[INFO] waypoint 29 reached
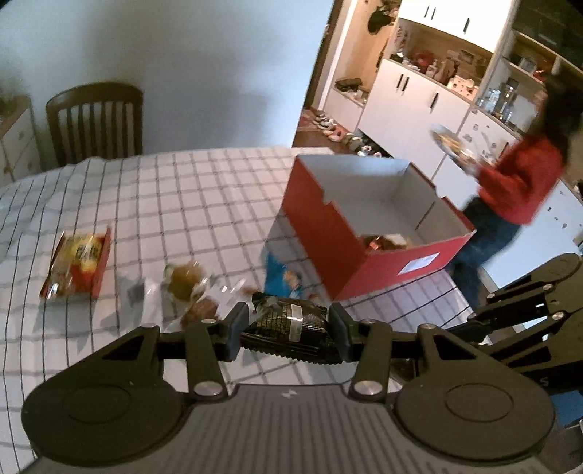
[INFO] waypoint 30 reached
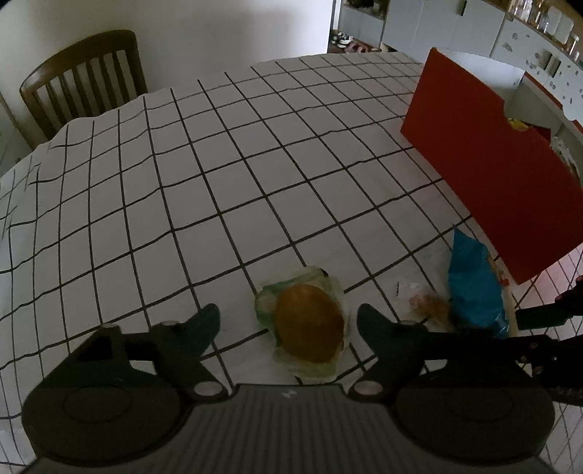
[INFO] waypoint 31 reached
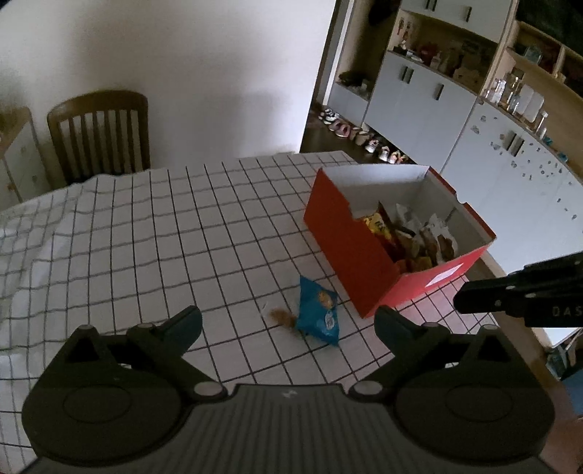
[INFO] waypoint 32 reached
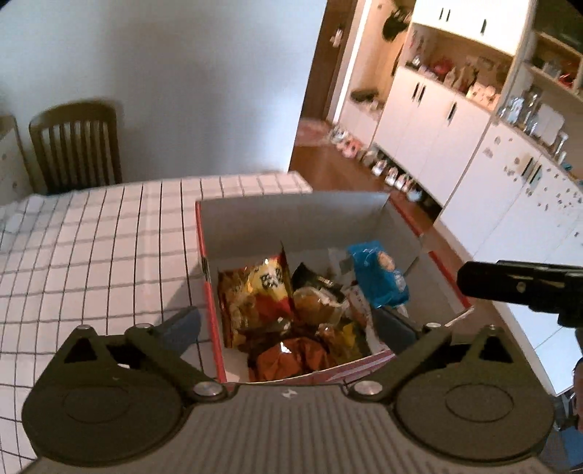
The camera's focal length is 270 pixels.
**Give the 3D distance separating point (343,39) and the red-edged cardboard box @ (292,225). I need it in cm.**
282 cm

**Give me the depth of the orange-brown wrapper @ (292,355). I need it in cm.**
25 cm

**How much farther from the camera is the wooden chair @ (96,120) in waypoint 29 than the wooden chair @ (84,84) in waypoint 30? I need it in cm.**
23 cm

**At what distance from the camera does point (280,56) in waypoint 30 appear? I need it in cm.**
93 cm

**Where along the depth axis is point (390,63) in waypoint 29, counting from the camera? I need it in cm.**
192 cm

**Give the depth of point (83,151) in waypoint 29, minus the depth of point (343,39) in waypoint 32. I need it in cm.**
-133 cm

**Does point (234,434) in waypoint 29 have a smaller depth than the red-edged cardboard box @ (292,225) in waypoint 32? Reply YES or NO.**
YES

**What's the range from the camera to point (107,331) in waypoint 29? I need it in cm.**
26 cm

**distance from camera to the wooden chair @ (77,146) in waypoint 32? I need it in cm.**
81 cm

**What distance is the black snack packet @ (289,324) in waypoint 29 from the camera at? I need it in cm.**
13 cm

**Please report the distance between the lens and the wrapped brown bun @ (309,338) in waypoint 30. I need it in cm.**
14 cm

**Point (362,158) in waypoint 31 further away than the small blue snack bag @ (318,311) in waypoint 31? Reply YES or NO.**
YES

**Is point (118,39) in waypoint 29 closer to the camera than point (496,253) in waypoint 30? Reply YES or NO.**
NO

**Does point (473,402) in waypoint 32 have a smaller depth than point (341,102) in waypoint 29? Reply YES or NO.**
YES

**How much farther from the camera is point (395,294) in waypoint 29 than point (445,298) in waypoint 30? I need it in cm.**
24 cm

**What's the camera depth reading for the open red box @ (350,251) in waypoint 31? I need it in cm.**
36 cm

